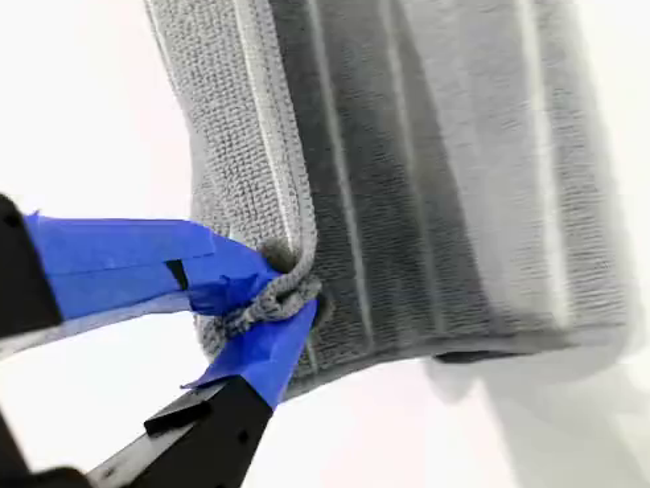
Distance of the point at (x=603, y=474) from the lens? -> 0.180 meters.
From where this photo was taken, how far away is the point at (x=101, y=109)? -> Looks like 0.393 meters.
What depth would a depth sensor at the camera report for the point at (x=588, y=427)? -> 0.181 meters from the camera.
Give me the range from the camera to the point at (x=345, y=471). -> It's about 0.245 meters away.
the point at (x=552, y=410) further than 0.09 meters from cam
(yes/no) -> yes
